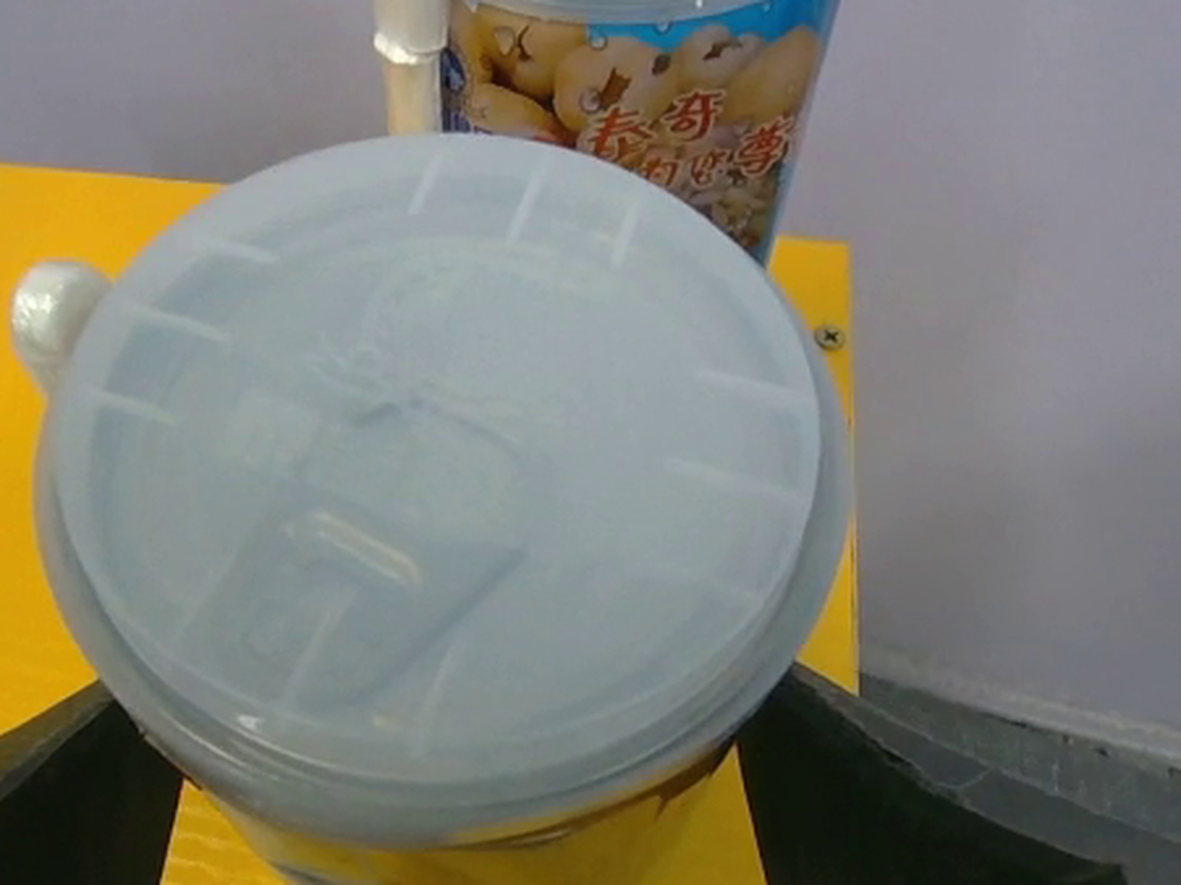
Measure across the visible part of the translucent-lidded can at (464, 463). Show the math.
Actual size ≈ 6.6 cm
Edge pixels: (171, 756), (705, 223)
Size in pixels = √((705 - 171)² + (756 - 223)²) = 754 px
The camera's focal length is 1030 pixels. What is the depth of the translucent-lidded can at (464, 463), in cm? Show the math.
Depth = focal length · actual size / size in pixels = 1030 · 6.6 / 754 = 9.0 cm
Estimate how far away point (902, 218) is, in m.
0.357
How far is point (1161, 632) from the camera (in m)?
0.489
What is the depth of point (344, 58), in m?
0.402
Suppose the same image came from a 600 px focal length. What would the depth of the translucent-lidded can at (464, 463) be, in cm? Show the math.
Depth = focal length · actual size / size in pixels = 600 · 6.6 / 754 = 5.3 cm
